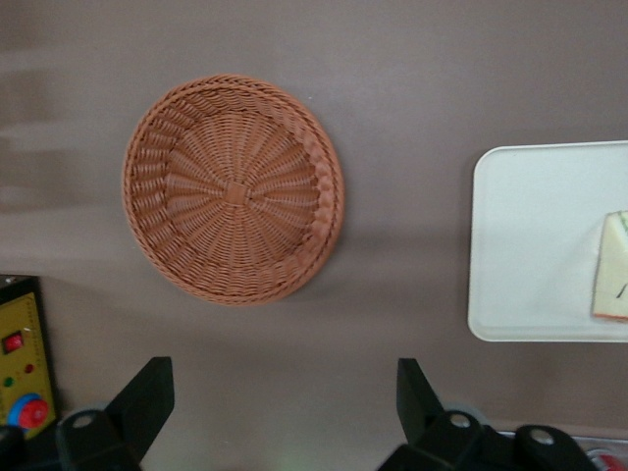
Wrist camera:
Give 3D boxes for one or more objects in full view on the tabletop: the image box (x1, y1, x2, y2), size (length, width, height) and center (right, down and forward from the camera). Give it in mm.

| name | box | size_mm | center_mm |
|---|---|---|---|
| brown wicker basket | [123, 75, 344, 305] | [281, 279, 60] | [-102, -53, 507] |

